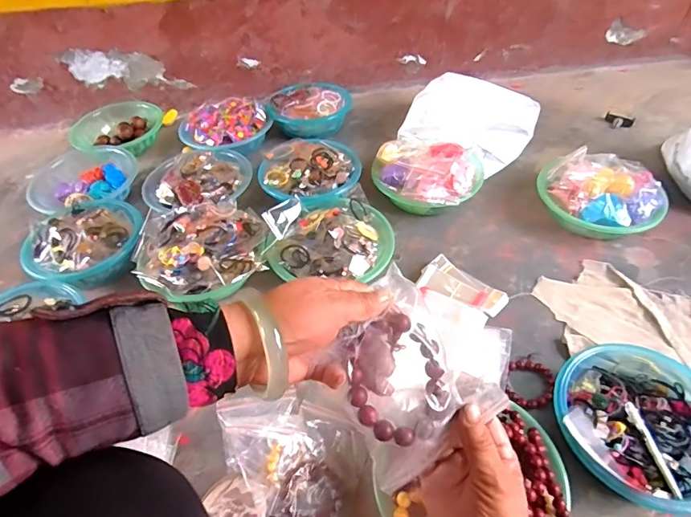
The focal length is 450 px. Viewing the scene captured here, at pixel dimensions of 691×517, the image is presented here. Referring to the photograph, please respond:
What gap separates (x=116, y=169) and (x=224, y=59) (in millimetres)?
435

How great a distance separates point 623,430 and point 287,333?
1.869 ft

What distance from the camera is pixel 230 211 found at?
89.0 centimetres

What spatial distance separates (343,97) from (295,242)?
21.46 inches

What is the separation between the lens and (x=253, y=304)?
0.960 feet

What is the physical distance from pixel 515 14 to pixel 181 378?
138.6 cm

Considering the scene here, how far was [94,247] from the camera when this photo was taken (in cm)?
86.1

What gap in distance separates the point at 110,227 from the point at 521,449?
850mm

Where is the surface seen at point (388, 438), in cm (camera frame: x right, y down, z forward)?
(3.1, 12.8, 31.7)

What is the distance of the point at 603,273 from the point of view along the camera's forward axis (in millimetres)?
848

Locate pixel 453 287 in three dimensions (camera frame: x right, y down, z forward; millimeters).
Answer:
(198, 54, 817)

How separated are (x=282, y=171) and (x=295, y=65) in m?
0.482

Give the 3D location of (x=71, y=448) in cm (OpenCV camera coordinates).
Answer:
(-15.1, 10.5, 24.6)

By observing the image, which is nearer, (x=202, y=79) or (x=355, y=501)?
(x=355, y=501)

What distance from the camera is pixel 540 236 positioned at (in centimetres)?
92.8

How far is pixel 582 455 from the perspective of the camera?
59.9cm

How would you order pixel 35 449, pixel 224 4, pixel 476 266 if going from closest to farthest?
pixel 35 449, pixel 476 266, pixel 224 4

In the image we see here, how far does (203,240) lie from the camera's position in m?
0.821

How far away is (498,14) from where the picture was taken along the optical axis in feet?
4.111

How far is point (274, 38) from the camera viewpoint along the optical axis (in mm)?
1220

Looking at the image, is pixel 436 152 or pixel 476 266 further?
pixel 436 152

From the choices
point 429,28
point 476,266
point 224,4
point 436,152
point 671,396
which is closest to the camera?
point 671,396

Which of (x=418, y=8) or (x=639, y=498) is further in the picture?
(x=418, y=8)
